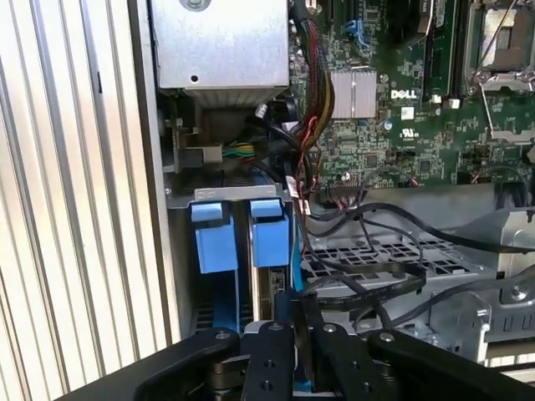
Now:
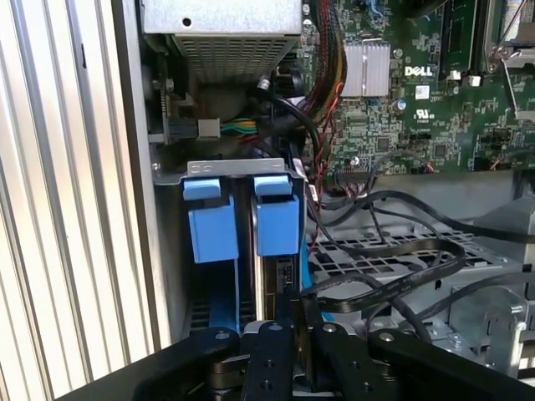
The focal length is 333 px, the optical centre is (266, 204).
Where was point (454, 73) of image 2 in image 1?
[435, 97]
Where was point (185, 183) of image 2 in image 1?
[193, 207]
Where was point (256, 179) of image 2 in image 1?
[252, 203]
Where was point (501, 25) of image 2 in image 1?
[478, 52]
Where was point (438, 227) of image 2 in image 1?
[424, 236]
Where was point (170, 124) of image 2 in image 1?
[179, 156]
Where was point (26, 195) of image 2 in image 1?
[47, 208]
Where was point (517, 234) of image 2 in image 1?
[491, 244]
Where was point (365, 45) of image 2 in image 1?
[354, 72]
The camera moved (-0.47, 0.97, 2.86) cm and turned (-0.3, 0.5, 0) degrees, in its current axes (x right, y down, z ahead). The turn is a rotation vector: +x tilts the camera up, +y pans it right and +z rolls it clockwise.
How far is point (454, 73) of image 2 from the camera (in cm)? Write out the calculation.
Match in image 1: (435, 97)
Lens distortion: small
Without the rotation = (435, 97) rotated by (0.3, -0.5, 0) degrees = (432, 96)
Disparity in y = 96 - 73 = 23 px
Pixels from centre = 96 - 204 = -108 px
Depth = (focal length * move down - pixels from centre * move ahead) / disparity = (333 * 0.97 - (-108) * 2.86) / 23 = (323.01 - (-308.88)) / 23 = 631.89 / 23 = 27.5 cm
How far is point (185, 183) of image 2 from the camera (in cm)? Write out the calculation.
Match in image 1: (193, 207)
Lens distortion: small
Without the rotation = (193, 207) rotated by (0.3, -0.5, 0) degrees = (190, 205)
Disparity in y = 205 - 183 = 22 px
Pixels from centre = 205 - 204 = 1 px
Depth = (focal length * move down - pixels from centre * move ahead) / disparity = (333 * 0.97 - 1 * 2.86) / 22 = (323.01 - 2.86) / 22 = 320.15 / 22 = 14.6 cm
